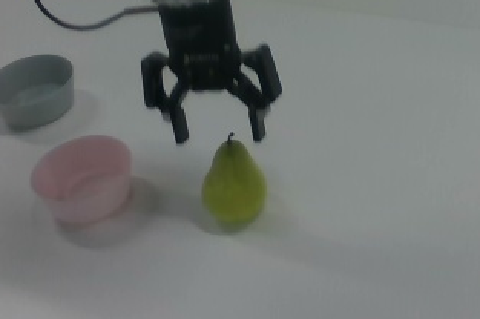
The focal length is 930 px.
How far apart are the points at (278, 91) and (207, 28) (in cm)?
10.3
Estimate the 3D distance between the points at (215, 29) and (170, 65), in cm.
7.6
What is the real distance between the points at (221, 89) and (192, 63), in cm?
4.1
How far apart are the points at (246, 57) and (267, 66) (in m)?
0.03
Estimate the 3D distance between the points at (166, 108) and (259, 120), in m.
0.11
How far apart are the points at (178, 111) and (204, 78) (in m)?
0.06
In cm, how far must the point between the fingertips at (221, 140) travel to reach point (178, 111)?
5.7
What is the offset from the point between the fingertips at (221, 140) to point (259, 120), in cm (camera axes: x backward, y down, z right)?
3.2, -2.4, 4.2
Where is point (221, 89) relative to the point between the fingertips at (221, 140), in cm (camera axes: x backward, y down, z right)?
3.3, -5.6, 0.2
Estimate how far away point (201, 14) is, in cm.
93.4
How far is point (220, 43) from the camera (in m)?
0.95
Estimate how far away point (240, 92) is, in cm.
96.5
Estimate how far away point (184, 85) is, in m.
0.98
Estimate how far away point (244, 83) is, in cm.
97.8
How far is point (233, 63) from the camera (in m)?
0.96
